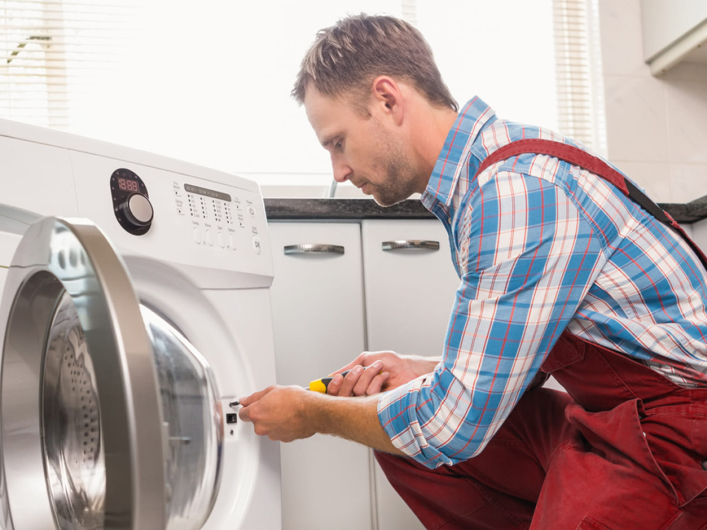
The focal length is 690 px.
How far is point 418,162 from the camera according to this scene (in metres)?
1.07

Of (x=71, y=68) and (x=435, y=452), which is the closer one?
(x=435, y=452)

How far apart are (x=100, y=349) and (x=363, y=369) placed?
2.12 ft

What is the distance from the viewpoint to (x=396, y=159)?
1.08m

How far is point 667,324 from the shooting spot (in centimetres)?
86

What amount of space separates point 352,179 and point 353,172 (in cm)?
2

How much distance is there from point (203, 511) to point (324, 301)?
24.9 inches

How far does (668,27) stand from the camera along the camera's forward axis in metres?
2.18

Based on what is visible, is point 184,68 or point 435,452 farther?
point 184,68

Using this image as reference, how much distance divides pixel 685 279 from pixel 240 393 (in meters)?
0.62

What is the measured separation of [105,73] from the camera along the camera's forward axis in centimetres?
204

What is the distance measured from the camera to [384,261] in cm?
153

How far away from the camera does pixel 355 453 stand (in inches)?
57.7

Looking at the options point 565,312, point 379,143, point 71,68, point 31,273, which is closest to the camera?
point 31,273

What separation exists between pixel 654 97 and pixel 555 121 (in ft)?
1.08

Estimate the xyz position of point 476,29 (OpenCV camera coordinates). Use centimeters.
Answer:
(42, -80, 234)

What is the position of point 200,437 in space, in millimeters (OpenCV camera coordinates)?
(-211, 238, 949)

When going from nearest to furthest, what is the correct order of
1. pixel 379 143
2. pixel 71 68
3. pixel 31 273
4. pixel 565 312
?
pixel 31 273
pixel 565 312
pixel 379 143
pixel 71 68

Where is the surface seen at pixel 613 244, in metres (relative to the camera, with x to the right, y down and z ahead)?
(0.33, -0.03, 0.86)

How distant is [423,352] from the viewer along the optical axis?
154 centimetres

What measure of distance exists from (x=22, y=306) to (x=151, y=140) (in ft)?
4.95

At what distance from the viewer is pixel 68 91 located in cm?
201

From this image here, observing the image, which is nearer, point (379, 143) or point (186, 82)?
point (379, 143)
